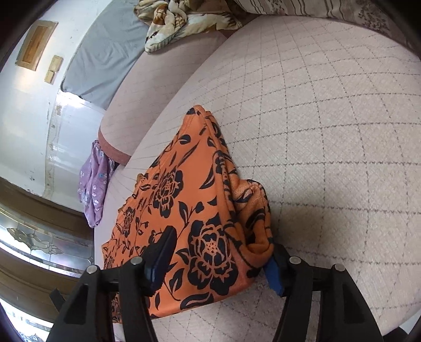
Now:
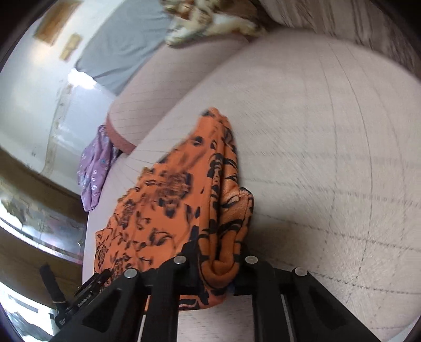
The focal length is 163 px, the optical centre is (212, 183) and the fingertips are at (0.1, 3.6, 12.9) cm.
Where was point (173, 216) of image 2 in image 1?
[168, 215]
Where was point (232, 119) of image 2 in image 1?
[217, 113]
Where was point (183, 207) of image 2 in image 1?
[177, 205]
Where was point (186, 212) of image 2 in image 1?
[179, 209]
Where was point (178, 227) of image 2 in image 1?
[175, 225]
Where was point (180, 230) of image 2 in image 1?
[178, 227]
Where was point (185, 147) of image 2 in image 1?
[174, 147]
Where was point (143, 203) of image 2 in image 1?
[141, 208]
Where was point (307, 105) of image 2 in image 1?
[286, 85]
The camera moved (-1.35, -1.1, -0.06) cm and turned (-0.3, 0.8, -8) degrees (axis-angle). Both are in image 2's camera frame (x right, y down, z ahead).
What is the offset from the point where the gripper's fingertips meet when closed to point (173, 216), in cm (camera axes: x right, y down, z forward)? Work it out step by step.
In image 1: (168, 215)
Lens distortion: too large to triangulate
Depth by eye: about 19.7 cm
Right of the camera = (x - centre x) * depth / focal length = (173 - 212) * 19.7 / 163 = -4.7 cm
Down from the camera = (y - centre y) * depth / focal length = (216 - 183) * 19.7 / 163 = 4.0 cm
From the fingertips = (right, down, depth) - fingertips = (-4.7, 4.0, 19.7) - (0.1, 3.6, 12.9) = (-4.8, 0.4, 6.8) cm
Between the fingers? no
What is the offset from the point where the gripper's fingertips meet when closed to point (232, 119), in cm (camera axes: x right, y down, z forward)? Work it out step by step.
In image 1: (217, 113)
Lens distortion: small
With the camera's turn undone = (217, 113) rotated by (0.3, -0.8, 8) degrees = (225, 113)
Shift in x = 225 - 232 = -7 px, too small to triangulate
Depth by eye: about 24.6 cm
Right of the camera: about 3.3 cm
Down from the camera: about -10.4 cm
From the fingertips = (right, down, depth) - fingertips = (3.3, -10.4, 24.6) - (0.1, 3.6, 12.9) = (3.2, -14.0, 11.7) cm
Between the fingers? no
